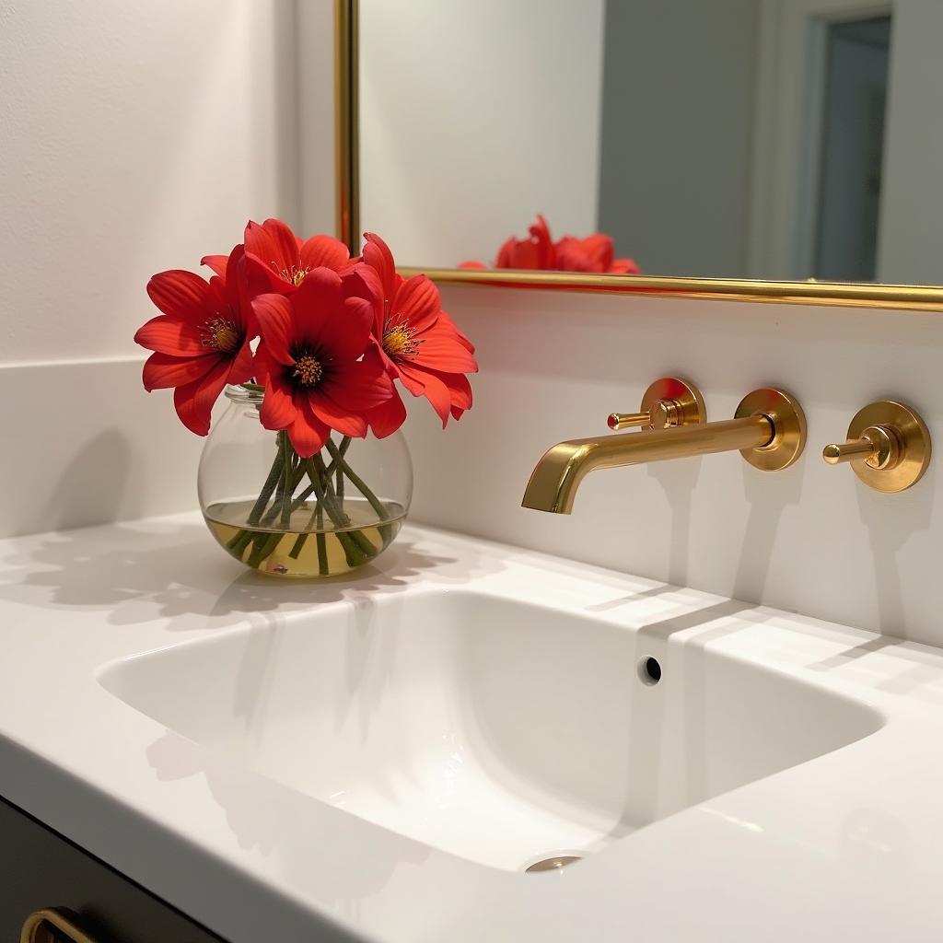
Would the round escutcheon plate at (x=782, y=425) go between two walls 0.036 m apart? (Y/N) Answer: N
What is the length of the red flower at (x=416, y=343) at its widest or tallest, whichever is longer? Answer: 0.15 m
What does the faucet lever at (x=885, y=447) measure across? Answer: 0.06 m
